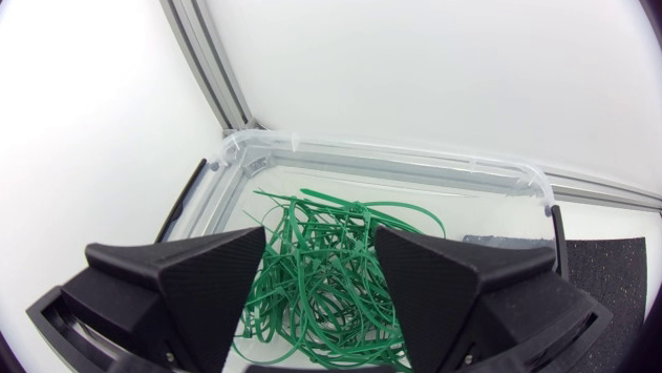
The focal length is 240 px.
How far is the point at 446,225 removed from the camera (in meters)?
0.307

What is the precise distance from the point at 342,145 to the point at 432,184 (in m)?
0.155

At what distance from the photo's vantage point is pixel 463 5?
0.166m

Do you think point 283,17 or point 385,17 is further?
point 283,17

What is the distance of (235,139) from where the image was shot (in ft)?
1.174

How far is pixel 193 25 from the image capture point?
0.212m

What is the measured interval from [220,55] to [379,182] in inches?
11.97

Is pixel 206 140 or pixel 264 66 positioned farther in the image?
pixel 206 140

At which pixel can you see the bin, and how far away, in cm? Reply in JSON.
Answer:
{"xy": [382, 156], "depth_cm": 34.9}

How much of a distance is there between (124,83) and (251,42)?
180 millimetres

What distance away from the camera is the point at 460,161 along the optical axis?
1.052 feet

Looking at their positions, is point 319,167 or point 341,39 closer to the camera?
point 341,39

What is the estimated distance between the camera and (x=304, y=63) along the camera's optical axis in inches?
11.25

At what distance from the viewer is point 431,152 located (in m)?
0.337

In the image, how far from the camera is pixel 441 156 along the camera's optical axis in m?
0.331

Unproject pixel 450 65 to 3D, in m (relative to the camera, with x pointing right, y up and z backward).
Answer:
(0.145, 0.140, -0.232)

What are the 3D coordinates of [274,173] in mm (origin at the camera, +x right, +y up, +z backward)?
(-98, 21, -403)

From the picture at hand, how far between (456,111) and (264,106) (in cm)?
29.7

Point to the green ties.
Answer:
[307,233]
